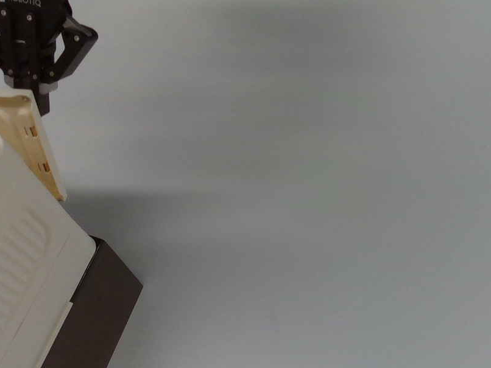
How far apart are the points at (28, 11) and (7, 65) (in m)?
0.065
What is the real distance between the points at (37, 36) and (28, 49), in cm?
1.6
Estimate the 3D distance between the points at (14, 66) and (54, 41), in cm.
4.6
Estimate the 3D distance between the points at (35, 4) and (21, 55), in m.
0.067
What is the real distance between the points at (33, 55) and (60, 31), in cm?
3.3
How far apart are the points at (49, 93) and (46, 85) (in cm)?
0.9
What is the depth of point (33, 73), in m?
0.528
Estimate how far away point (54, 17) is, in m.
0.502
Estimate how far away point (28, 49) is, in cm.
51.3
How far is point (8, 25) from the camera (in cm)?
50.5
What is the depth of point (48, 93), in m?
0.548
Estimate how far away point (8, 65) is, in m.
0.529
